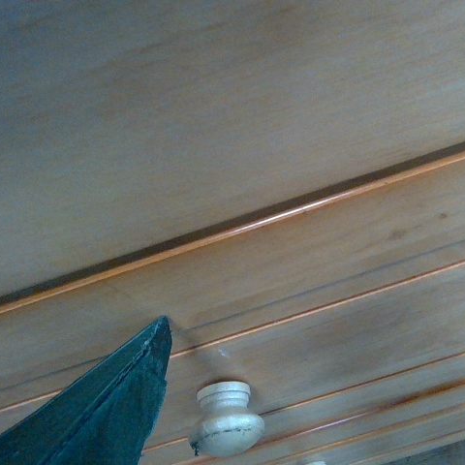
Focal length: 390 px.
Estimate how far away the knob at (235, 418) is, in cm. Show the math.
Real size ≈ 2.1 cm
Edge pixels: (199, 418), (262, 418)
Size in the image = 262 - 199 = 63 px
Depth = focal length × real size / size in the image = 390 × 2.1 / 63 = 13.0 cm
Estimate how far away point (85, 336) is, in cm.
10.0
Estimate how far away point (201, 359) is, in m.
0.121
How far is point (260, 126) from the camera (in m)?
0.067
